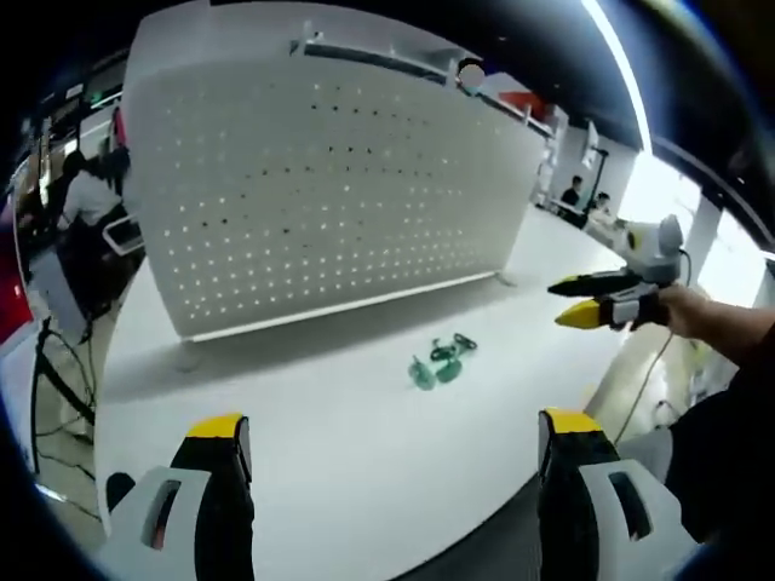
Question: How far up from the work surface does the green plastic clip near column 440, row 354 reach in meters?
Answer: approx. 0.015 meters

